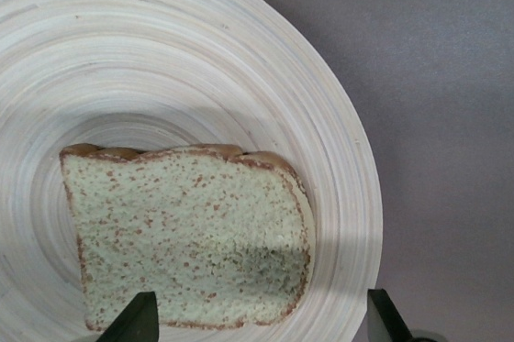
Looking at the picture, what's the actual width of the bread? 14.1 cm wide.
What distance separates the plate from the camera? I'd say 18.6 cm.
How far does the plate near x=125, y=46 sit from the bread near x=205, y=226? Around 10.7 cm, point to point.
